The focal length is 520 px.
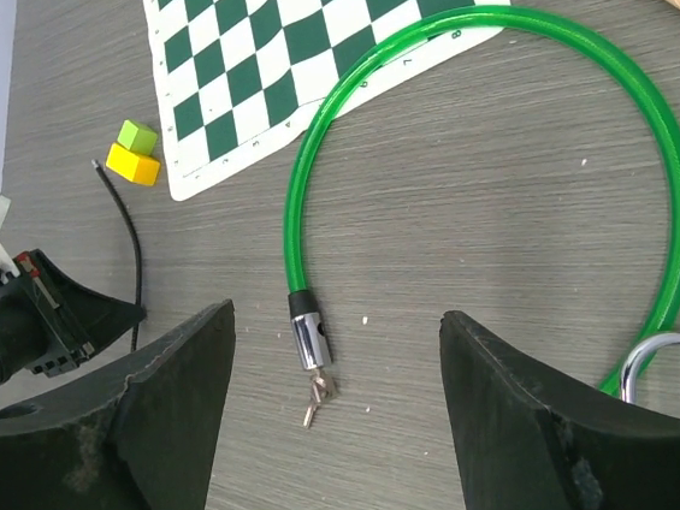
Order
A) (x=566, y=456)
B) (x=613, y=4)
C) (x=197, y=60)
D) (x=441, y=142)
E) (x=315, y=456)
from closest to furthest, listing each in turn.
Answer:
(x=566, y=456) → (x=613, y=4) → (x=441, y=142) → (x=315, y=456) → (x=197, y=60)

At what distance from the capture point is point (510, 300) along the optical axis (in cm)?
31.5

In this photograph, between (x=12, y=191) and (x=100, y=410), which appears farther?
(x=12, y=191)

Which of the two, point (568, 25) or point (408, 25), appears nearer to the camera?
point (568, 25)

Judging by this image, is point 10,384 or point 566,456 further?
point 10,384

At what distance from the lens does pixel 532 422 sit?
76mm

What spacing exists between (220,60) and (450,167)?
253mm

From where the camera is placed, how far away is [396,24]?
373 mm

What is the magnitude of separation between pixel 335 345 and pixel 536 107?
0.210 m

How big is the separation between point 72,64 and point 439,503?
2.036 ft

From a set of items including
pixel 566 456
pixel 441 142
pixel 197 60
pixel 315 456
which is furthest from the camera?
pixel 197 60

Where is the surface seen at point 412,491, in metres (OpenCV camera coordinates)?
(0.048, 0.156, 0.341)

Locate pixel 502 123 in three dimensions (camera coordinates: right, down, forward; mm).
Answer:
(102, -83, 326)

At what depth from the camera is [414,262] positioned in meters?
0.352

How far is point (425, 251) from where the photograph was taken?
0.349m

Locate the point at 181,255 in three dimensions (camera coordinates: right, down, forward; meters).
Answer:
(-0.148, 0.001, 0.487)

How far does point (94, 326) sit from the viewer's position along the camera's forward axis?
0.439 meters

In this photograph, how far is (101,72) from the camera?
0.587m

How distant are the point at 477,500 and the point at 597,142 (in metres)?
0.250

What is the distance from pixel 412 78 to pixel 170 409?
0.318 meters

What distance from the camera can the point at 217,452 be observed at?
0.441m

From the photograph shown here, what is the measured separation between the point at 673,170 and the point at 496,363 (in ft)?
0.747

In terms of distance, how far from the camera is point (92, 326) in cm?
43.6
